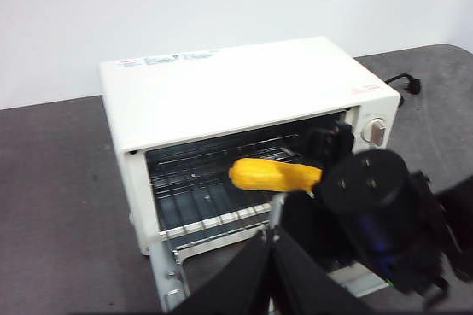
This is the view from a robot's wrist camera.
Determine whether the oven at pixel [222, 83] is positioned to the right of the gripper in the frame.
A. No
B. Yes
A

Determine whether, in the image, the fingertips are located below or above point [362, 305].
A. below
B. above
B

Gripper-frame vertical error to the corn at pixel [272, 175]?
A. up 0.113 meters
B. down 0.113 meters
B

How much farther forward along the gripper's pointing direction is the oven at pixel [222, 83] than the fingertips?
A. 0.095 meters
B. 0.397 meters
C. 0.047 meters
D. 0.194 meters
B

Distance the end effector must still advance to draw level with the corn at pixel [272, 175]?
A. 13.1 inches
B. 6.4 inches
A

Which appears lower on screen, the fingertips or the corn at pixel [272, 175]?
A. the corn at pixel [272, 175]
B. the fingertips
B

